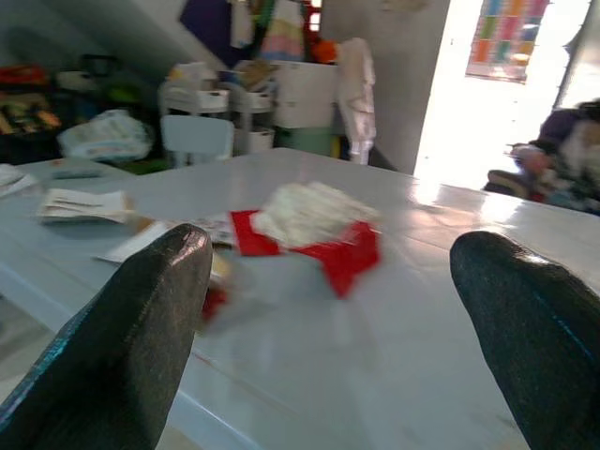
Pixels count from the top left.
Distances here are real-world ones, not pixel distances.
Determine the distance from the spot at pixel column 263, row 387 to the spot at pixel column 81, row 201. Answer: about 398 mm
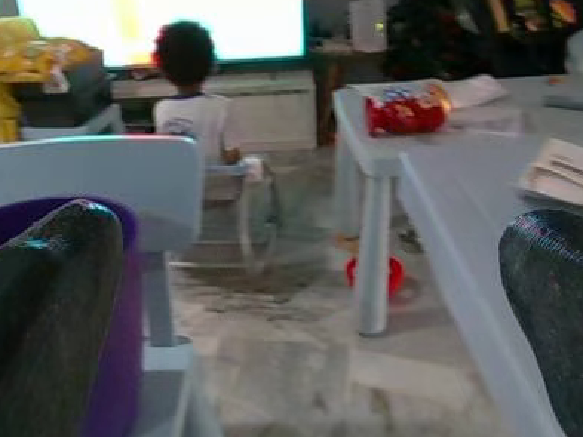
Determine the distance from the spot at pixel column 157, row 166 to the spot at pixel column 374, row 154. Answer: about 483 mm
